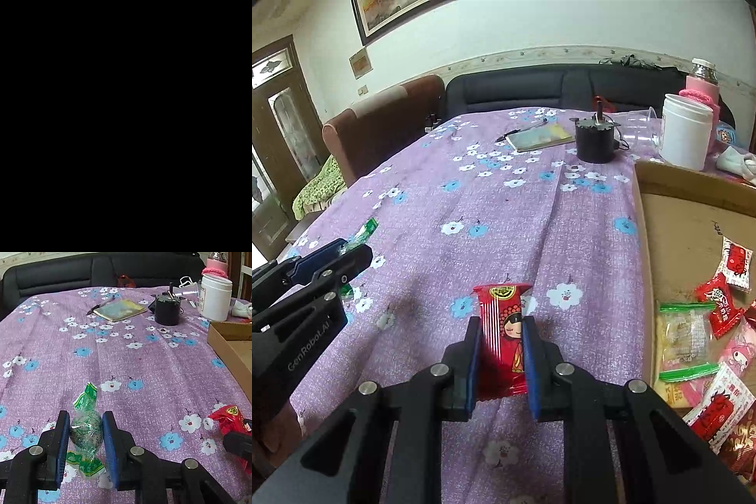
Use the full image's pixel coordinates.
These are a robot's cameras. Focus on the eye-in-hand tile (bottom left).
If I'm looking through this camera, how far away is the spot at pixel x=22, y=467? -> about 2.4 inches
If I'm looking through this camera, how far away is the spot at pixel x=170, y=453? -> about 6.6 inches
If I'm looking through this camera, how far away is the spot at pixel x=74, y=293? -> about 21.3 inches
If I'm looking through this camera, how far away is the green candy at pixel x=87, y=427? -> about 4.4 inches
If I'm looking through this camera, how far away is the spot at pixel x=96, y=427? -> about 4.4 inches
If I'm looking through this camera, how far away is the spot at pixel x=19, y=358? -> about 10.4 inches
